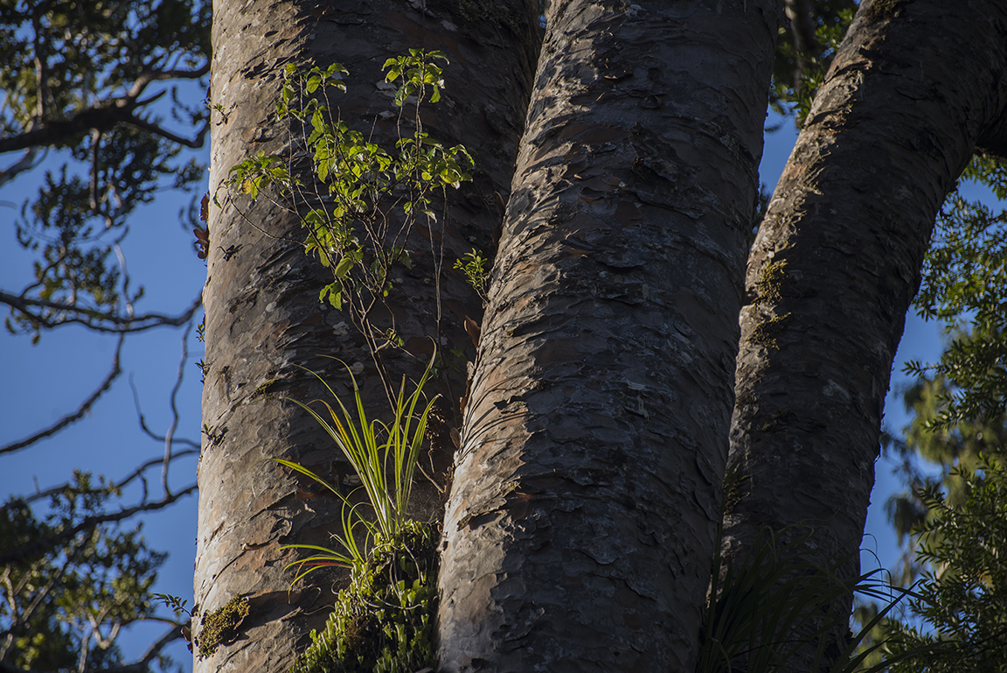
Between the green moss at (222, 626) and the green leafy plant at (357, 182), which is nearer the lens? The green moss.
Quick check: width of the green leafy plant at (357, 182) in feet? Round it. 2 ft.
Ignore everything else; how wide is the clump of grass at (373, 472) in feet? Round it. 1 ft.
